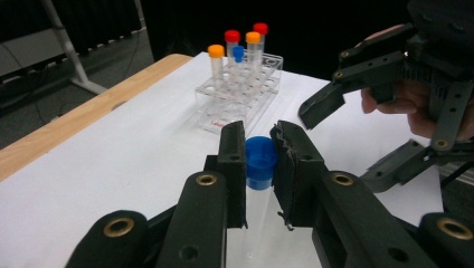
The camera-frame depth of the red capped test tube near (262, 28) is 0.38 metres.
